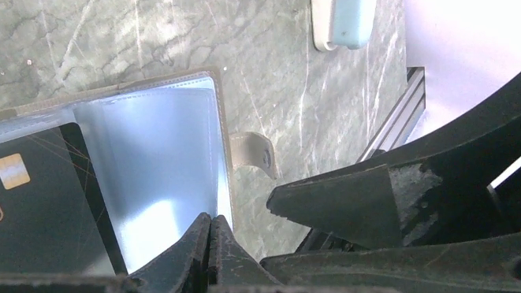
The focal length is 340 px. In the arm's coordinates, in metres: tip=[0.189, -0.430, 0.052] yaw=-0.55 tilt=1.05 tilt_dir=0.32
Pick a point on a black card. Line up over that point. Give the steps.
Black card: at (9, 199)
Spot straight below the gripper: (212, 220)
Gap right in the image: about -0.069 m
Gap up in the image: about 0.015 m
Image right, in the arm's axes = (cos(yaw), sin(yaw)) = (cos(-0.55), sin(-0.55)) = (0.853, -0.523)
Image up, in the arm's axes = (-sin(yaw), cos(yaw)) = (0.523, 0.853)
Move = gap right * image right + gap up * image up = -0.069 * (0.853, -0.523) + 0.015 * (0.523, 0.853) = (-0.051, 0.049) m
New position = tip + move = (0.189, -0.430) + (-0.051, 0.049) = (0.138, -0.381) m
Distance to move = sqrt((-0.051)^2 + 0.049^2) = 0.071 m
Already lined up (within 0.02 m)? 0.071 >= 0.02, so no
